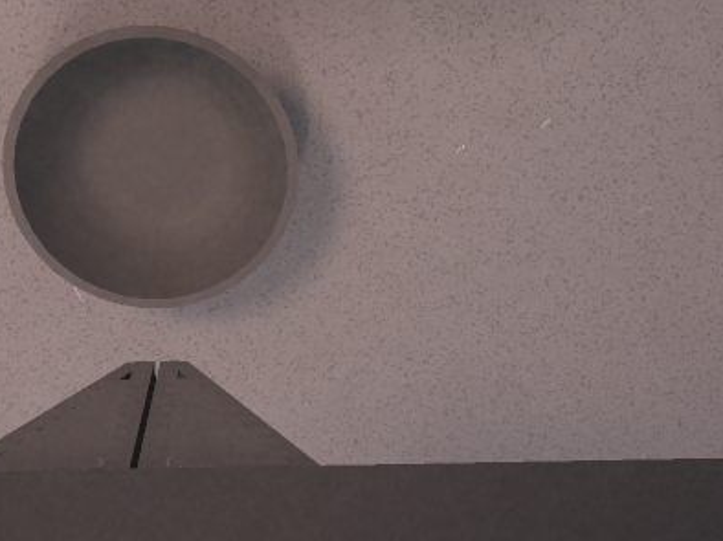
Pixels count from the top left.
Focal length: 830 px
What's the left-right, up-down, front-back correction to get the jaws on the bowl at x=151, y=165 in meters?

left: 0.012 m, up: 0.002 m, forward: 0.127 m

Does the spot at x=683, y=288 lie left or right of the jaws?

right

How far is the spot at x=494, y=197 from the end of the gripper fingers in meters?

0.164 m

How far should the end effector advance along its axis to be level with the spot at x=683, y=288 in meters?

0.136 m

